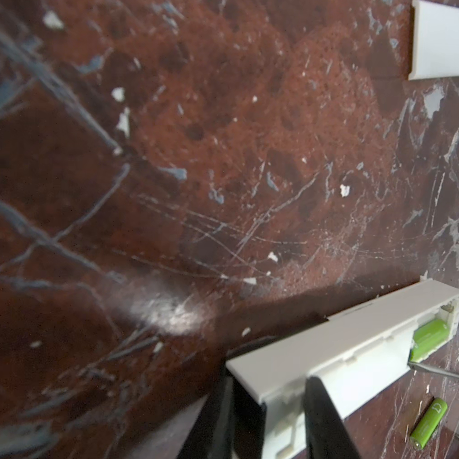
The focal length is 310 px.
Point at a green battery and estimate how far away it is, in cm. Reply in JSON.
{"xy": [423, 431], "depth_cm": 23.6}
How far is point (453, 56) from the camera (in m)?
0.154
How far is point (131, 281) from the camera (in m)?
0.077
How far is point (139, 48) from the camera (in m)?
0.068
